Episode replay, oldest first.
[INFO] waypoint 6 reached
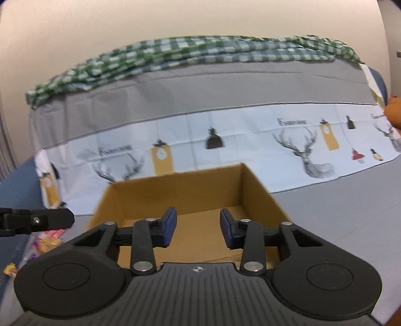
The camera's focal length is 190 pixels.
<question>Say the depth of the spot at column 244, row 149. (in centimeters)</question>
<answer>About 57.8cm</answer>
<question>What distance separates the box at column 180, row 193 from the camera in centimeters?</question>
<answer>About 37.7cm</answer>
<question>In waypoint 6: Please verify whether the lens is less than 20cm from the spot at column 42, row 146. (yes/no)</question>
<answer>No</answer>
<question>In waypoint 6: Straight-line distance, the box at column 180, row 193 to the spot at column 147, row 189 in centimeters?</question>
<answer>About 6.8cm</answer>
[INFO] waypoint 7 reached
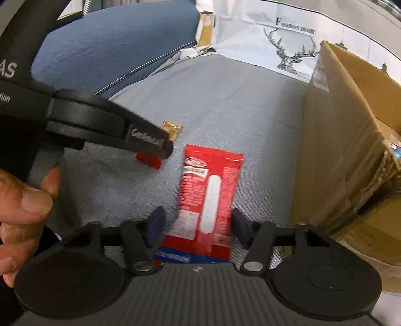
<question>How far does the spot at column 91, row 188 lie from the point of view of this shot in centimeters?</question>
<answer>About 18.3cm</answer>
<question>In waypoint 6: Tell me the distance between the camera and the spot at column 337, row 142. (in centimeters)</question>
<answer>About 57.2cm</answer>
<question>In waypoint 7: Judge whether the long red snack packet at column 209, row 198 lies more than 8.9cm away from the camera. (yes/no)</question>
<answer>Yes</answer>
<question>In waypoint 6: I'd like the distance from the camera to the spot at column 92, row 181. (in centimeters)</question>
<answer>About 55.6cm</answer>
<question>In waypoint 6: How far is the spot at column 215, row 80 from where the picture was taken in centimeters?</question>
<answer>About 56.5cm</answer>
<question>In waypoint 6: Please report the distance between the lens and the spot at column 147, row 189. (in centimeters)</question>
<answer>About 36.3cm</answer>
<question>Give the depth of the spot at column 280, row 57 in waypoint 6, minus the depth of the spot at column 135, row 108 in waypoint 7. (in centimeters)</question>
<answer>29.8cm</answer>
